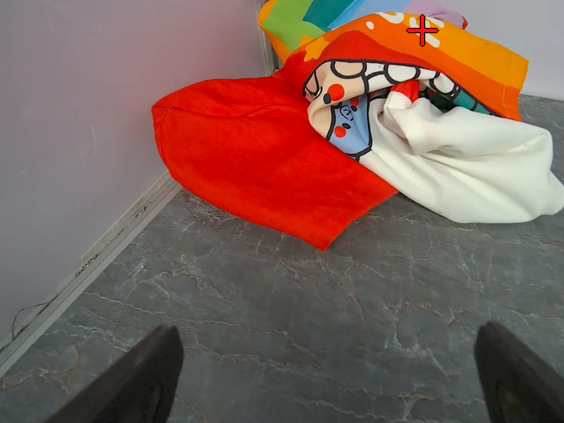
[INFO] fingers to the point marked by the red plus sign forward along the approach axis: 9 inches
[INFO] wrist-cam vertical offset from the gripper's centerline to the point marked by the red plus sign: Up: 3 inches
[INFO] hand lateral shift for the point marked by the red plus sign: Right: 4 inches
